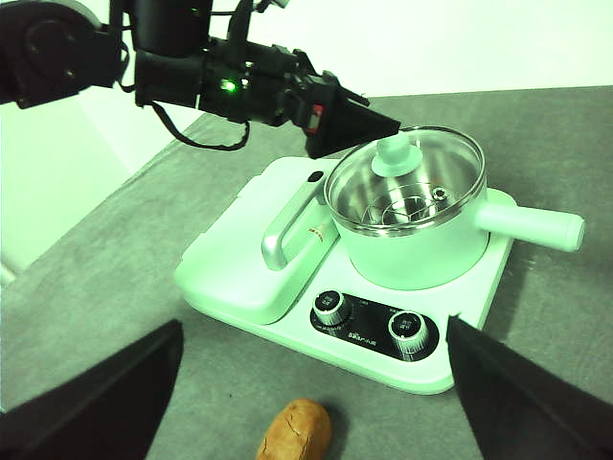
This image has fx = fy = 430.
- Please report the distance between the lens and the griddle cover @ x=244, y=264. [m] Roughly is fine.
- Roughly 0.50 m.
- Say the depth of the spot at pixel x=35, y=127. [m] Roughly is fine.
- Maybe 1.34 m.
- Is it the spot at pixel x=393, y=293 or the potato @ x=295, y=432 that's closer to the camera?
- The potato @ x=295, y=432 is closer.
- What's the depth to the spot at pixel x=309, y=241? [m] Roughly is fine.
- I'd estimate 0.50 m.
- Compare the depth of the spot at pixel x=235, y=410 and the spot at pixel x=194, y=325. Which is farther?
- The spot at pixel x=194, y=325 is further away.
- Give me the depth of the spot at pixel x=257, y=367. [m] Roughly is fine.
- Somewhere near 0.50 m.
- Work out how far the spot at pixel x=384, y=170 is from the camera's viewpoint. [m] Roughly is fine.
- Roughly 0.42 m.
